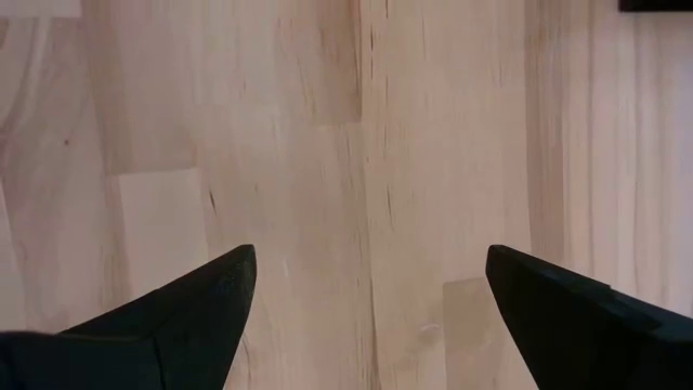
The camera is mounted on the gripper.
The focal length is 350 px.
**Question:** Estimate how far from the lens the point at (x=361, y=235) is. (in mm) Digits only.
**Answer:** 211

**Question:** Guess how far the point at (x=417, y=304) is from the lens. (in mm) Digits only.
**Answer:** 222

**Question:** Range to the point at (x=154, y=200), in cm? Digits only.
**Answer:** 18.5

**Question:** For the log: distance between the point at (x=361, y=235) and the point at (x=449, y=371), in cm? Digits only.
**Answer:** 11.2

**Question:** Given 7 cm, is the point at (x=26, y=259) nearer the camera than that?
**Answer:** No.

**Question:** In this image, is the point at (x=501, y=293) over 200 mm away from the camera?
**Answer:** No.

